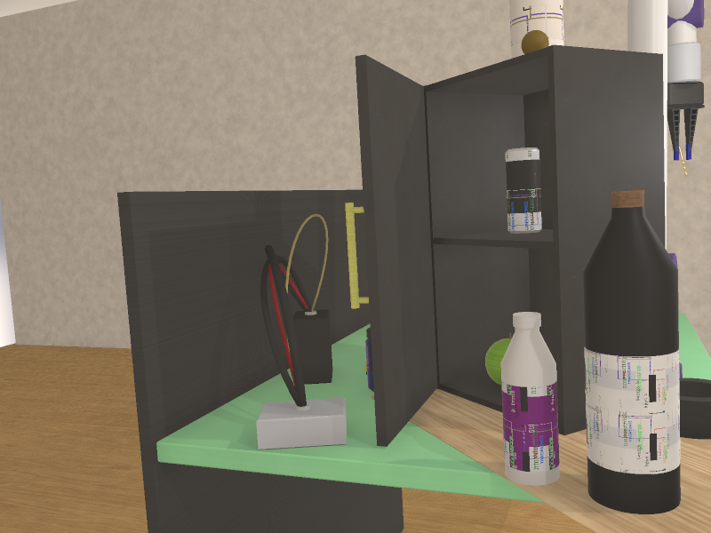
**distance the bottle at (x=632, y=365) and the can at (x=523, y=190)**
46.9 cm

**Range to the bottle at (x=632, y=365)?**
63.2 cm

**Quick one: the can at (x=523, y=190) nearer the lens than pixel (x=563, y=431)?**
nope

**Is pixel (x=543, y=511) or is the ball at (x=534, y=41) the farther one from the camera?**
pixel (x=543, y=511)

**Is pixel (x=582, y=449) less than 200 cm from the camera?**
yep

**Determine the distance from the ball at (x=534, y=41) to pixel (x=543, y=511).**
159.5 cm

